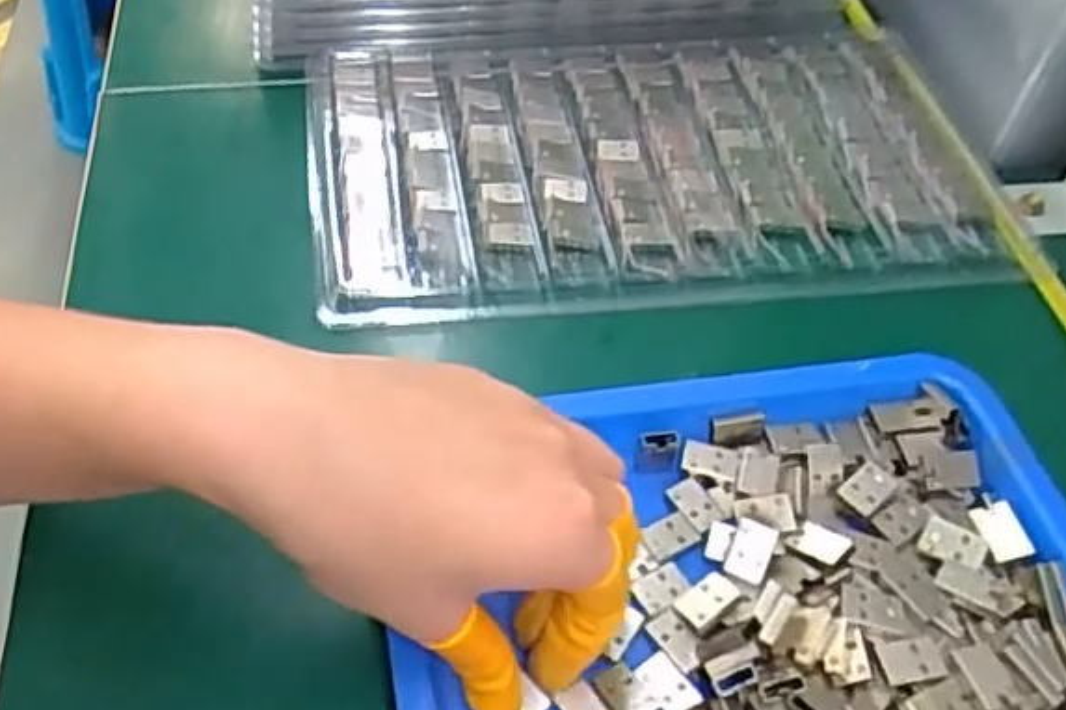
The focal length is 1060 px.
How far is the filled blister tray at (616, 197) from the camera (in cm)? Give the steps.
Edges: (309, 206), (960, 156)
Real size ≈ 29.1 cm
Size in the image = √((960 - 309)² + (206 - 156)²) = 653 px
Depth = focal length × real size / size in the image = 1060 × 29.1 / 653 = 47.2 cm
